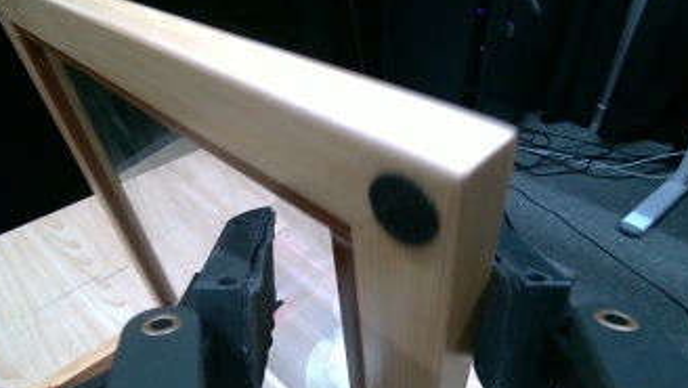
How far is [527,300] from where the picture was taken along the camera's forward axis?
7.1cm

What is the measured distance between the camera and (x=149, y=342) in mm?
60

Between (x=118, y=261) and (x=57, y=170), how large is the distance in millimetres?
934

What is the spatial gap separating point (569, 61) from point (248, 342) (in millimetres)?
2138

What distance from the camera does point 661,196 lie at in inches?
62.03

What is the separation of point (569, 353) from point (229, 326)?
2.02 inches

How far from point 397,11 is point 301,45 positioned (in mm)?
325

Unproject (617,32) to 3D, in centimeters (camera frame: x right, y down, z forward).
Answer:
(102.6, -60.6, 178.1)

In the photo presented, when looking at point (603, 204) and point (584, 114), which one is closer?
point (603, 204)

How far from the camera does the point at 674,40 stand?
167.0cm

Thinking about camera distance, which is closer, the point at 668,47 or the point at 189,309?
the point at 189,309

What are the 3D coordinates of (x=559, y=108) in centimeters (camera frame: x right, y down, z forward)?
(93.2, -37.3, 204.3)

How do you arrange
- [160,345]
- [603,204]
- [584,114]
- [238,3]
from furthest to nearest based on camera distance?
1. [584,114]
2. [603,204]
3. [238,3]
4. [160,345]

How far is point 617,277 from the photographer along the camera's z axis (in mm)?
1320

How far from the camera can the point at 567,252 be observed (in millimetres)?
1407

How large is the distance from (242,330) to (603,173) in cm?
195.0

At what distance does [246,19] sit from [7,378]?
1223mm

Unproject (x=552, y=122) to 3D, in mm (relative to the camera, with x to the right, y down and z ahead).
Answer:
(923, -315, 2081)

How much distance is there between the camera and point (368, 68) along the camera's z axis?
5.181 ft

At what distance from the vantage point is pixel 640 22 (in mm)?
1686

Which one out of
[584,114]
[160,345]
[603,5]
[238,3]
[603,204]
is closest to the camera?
[160,345]

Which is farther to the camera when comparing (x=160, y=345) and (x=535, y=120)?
(x=535, y=120)

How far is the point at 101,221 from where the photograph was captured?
523 mm
